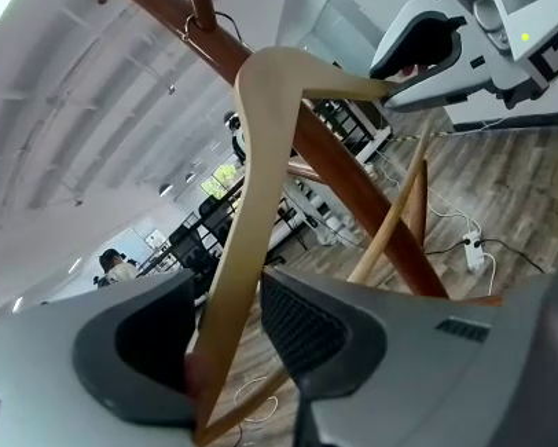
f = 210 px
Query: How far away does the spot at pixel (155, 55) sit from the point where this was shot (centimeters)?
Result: 218.2 centimeters
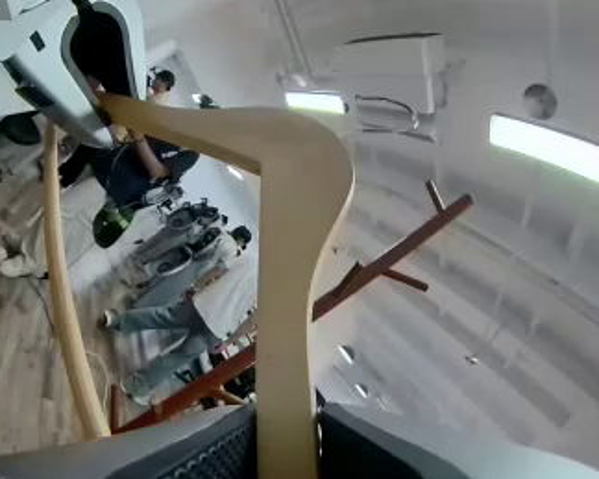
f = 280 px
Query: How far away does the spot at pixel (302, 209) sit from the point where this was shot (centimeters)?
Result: 11.2 centimeters
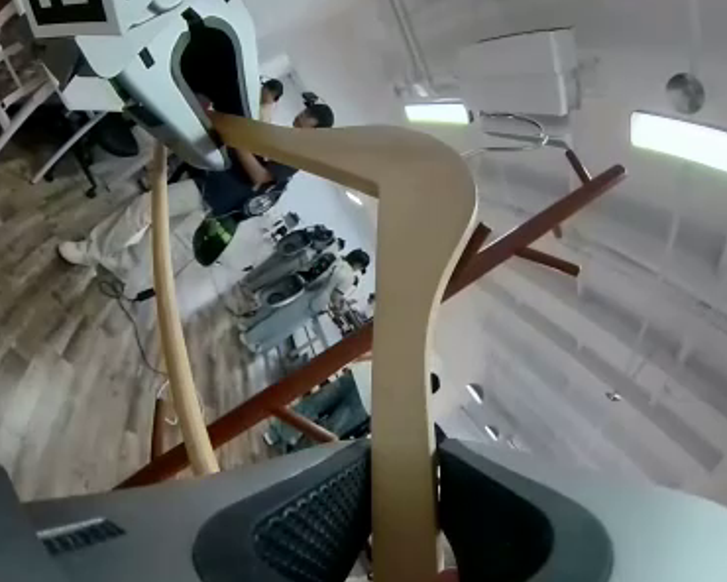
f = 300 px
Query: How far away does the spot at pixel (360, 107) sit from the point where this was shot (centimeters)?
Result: 361.0 centimeters
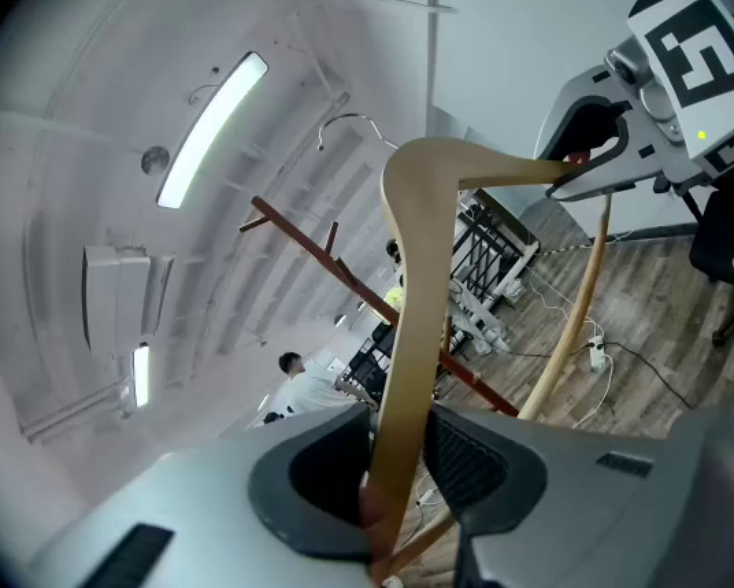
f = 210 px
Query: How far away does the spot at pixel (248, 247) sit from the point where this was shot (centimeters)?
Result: 307.5 centimeters
